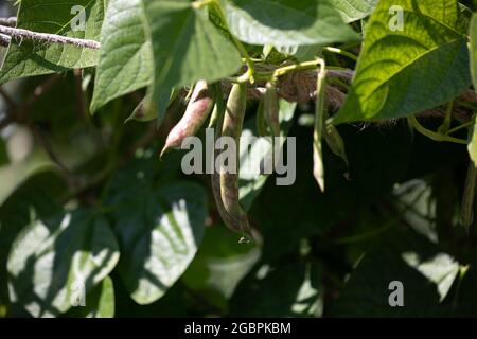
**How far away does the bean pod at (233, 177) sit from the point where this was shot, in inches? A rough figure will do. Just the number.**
38

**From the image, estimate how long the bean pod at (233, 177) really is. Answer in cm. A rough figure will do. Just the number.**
12

